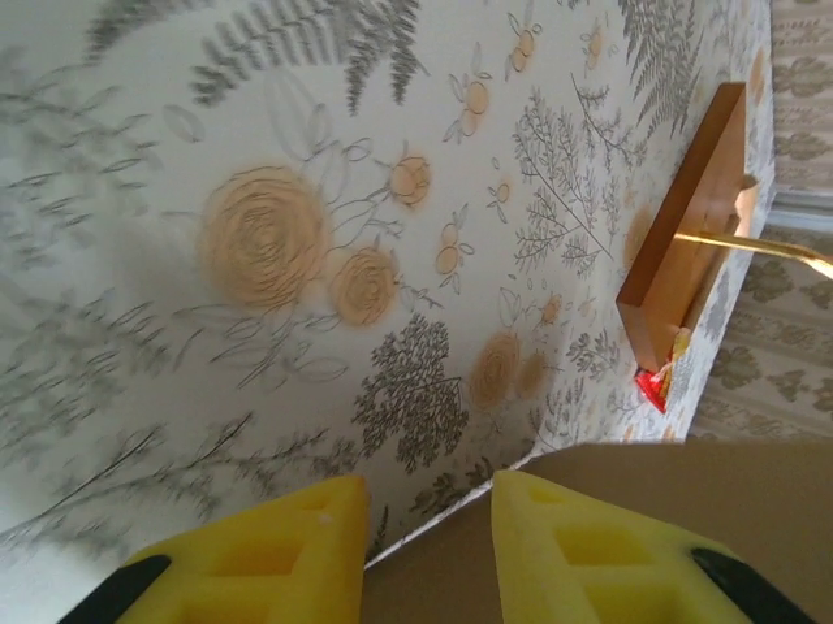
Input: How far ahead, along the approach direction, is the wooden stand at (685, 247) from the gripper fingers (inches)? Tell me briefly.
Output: 12.0 in ahead.
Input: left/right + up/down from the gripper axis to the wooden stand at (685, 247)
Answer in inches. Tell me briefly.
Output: Move 7.9 in right and 2.1 in down.
